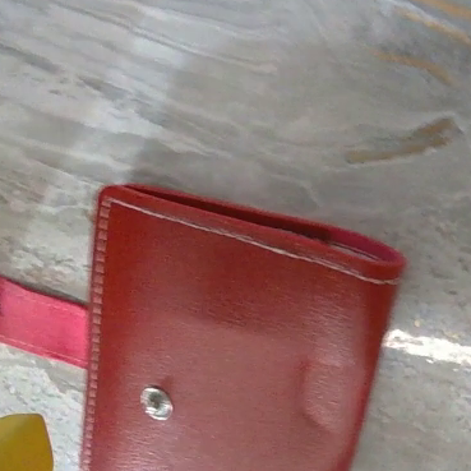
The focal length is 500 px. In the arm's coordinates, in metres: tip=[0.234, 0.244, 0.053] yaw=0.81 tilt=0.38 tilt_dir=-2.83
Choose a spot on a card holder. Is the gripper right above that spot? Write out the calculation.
Card holder: at (232, 375)
Going straight down, the gripper lands at: (298, 372)
Gap right in the image ≈ -0.016 m
Gap up in the image ≈ -0.005 m
Image right, in the arm's axes = (cos(yaw), sin(yaw)) = (cos(0.81), sin(0.81)) = (0.689, 0.724)
Image up, in the arm's axes = (-sin(yaw), cos(yaw)) = (-0.724, 0.689)
Move = gap right × image right + gap up × image up = -0.016 × (0.689, 0.724) + (-0.005) × (-0.724, 0.689) = (-0.007, -0.015) m
Target = tip + move = (0.234, 0.244) + (-0.007, -0.015) = (0.227, 0.229) m
Distance to move = √((-0.007)² + (-0.015)²) = 0.017 m
Lined up (within 0.02 m)? 0.017 < 0.02, so yes
